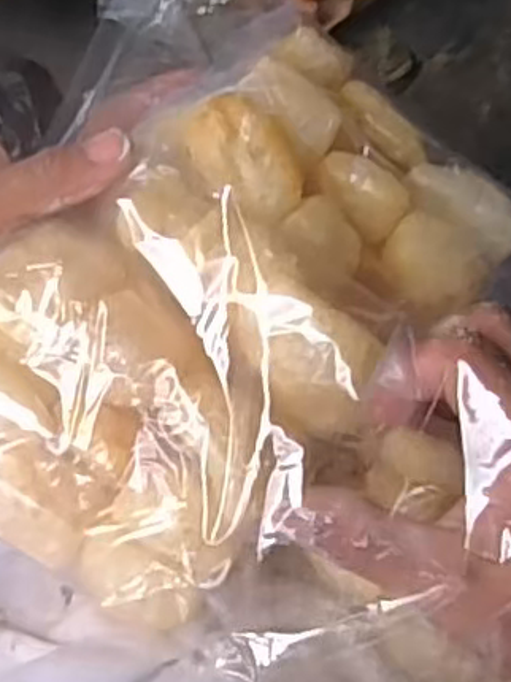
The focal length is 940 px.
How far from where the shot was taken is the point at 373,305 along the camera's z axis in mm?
316

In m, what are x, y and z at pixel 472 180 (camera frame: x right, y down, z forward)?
(0.086, -0.064, 0.377)

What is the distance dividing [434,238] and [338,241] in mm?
41

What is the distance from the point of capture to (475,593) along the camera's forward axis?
0.296 metres

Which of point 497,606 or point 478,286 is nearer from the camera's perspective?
point 497,606

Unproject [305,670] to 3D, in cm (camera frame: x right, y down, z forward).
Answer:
(1.6, 10.8, 32.0)

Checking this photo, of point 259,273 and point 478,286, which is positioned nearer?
point 259,273

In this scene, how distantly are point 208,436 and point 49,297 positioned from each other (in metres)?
0.069

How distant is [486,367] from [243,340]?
7.6 cm

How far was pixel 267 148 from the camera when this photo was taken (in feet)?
1.112

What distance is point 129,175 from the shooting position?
337 mm

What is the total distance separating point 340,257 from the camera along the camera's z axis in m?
0.348

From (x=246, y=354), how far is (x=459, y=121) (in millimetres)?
1083

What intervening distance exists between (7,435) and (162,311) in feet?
0.213

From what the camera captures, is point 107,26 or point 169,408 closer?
point 169,408

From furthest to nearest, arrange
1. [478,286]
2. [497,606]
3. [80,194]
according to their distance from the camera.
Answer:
[478,286] → [80,194] → [497,606]

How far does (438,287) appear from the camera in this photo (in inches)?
14.59

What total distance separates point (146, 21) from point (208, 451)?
17.1 cm

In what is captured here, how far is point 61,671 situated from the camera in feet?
1.026

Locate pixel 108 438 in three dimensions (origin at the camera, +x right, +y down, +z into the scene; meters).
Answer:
(-0.048, 0.031, 0.306)

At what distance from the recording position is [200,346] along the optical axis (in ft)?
1.022

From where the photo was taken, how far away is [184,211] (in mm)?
326

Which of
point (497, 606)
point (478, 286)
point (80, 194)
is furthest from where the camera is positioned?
point (478, 286)
